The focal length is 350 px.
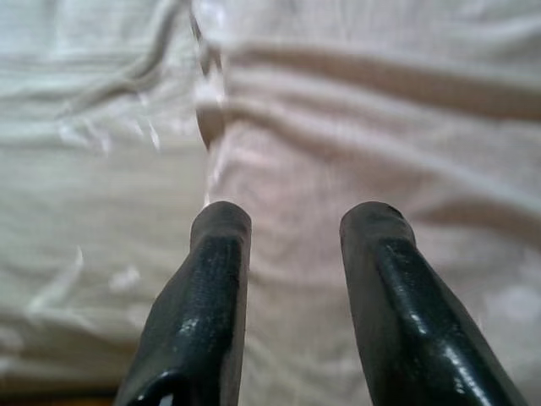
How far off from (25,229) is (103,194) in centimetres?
8.2

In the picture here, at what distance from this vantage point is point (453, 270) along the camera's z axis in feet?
0.695

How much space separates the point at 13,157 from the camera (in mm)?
368

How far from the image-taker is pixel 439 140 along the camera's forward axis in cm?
23.7

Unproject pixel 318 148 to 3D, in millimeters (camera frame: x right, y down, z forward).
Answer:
(33, -40, 246)

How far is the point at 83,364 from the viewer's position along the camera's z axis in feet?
1.032

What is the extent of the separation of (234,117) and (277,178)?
71 mm

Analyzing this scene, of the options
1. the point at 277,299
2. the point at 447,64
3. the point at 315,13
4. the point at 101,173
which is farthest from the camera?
the point at 101,173

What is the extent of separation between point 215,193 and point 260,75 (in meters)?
0.104

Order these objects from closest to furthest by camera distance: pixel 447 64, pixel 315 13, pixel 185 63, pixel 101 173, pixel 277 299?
pixel 277 299 → pixel 447 64 → pixel 315 13 → pixel 101 173 → pixel 185 63

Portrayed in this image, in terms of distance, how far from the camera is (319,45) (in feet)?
0.899

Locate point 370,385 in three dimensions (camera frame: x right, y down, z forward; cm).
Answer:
(2.2, 4.0, 7.5)

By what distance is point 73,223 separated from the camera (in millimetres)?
341

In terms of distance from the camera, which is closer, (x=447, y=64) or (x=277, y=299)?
(x=277, y=299)

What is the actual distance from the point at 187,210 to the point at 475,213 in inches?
9.91

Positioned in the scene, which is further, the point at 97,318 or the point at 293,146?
the point at 97,318

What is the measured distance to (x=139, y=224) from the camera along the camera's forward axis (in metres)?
0.339

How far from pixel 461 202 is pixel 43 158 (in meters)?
0.404

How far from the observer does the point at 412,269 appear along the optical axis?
0.213ft

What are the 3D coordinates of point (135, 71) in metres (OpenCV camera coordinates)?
(-0.165, -0.160, 0.407)

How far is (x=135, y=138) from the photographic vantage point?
14.82 inches

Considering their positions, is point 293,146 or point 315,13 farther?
point 315,13

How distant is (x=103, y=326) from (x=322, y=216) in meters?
0.227
